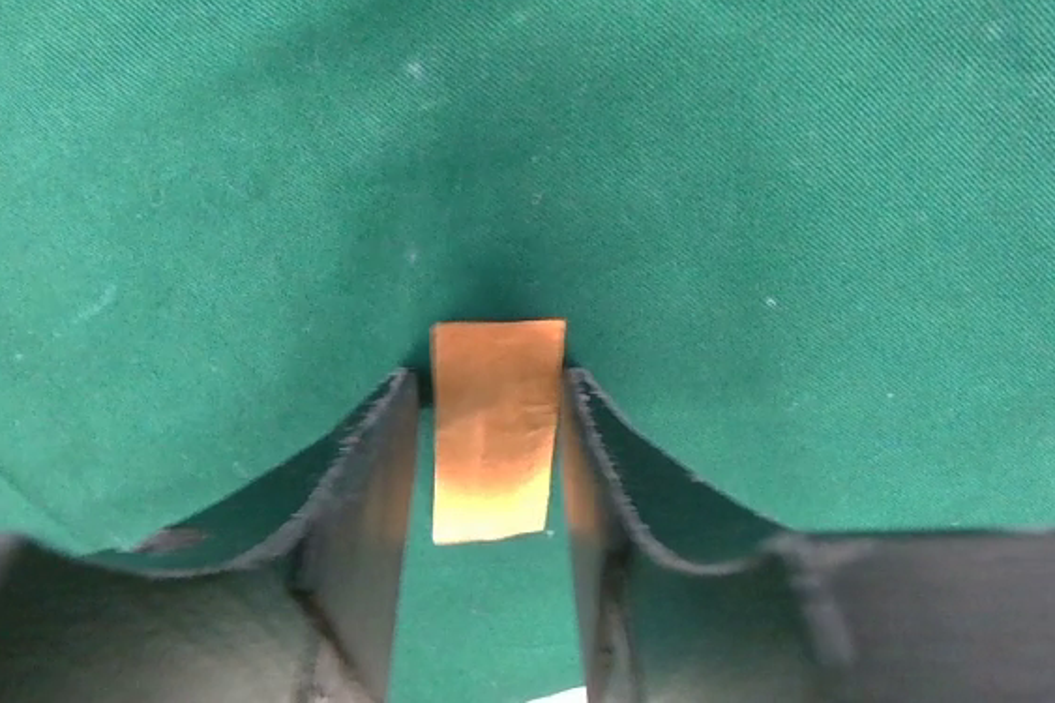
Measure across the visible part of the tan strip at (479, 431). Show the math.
True span ≈ 2.4 cm
Edges: (438, 432), (554, 431)
Apparent span = √((554 − 438)² + (432 − 431)²) = 116 px
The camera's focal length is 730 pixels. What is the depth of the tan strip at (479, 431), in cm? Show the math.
Depth = focal length × true span / apparent span = 730 × 2.4 / 116 = 15.1 cm
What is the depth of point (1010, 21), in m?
0.11
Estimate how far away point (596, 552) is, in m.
0.10
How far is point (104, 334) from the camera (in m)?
0.14
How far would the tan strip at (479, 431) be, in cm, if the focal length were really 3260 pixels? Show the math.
Depth = focal length × true span / apparent span = 3260 × 2.4 / 116 = 67.4 cm
